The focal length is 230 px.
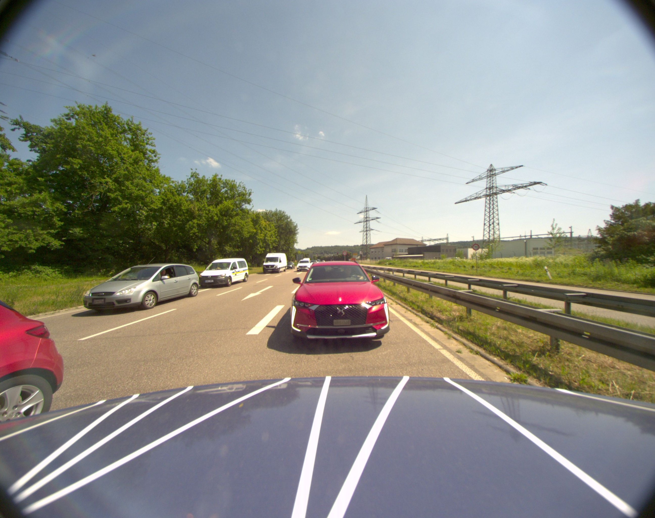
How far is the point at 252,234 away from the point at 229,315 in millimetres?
27186

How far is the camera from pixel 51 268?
16.4 m

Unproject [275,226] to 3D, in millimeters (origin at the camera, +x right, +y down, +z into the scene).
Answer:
(-10895, -7059, 46590)

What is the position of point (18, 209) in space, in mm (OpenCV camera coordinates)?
(-19669, -3268, 14567)

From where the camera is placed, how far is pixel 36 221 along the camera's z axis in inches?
643

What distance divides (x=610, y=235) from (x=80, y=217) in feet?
154

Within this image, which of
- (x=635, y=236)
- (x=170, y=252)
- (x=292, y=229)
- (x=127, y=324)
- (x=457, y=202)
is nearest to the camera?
(x=127, y=324)

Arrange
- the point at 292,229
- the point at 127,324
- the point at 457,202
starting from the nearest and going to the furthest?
the point at 127,324, the point at 292,229, the point at 457,202

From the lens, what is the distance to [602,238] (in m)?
22.3

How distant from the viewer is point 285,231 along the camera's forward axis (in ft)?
192

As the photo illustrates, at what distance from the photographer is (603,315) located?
5012 mm

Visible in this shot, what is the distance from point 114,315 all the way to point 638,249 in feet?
108

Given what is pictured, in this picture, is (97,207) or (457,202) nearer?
(97,207)

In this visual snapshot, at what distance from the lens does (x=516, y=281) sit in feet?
61.4

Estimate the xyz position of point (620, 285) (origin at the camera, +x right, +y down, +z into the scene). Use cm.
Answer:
(1630, 134, 1285)

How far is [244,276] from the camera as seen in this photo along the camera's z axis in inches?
672

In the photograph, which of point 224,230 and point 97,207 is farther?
point 224,230

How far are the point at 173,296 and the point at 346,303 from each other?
8.33 meters

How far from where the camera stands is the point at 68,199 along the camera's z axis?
16579mm

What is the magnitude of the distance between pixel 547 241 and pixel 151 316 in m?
44.5

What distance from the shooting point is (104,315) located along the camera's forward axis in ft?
25.8

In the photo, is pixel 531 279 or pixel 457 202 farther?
pixel 457 202

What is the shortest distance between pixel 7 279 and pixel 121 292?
1387 centimetres
